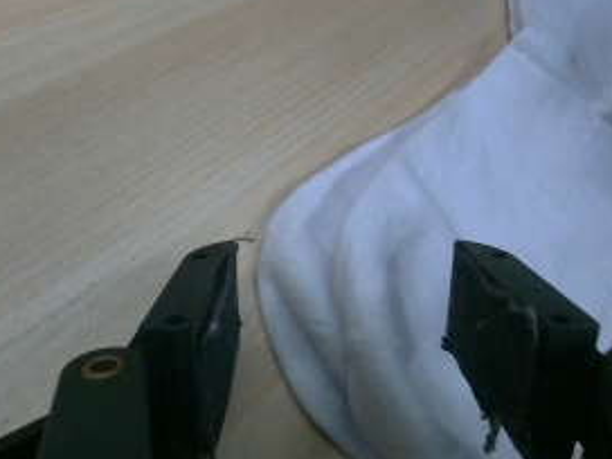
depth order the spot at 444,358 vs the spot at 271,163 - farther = spot at 271,163
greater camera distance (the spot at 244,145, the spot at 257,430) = spot at 244,145
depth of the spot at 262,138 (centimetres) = 14.0
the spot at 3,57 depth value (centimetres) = 12.4
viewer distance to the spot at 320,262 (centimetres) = 12.3
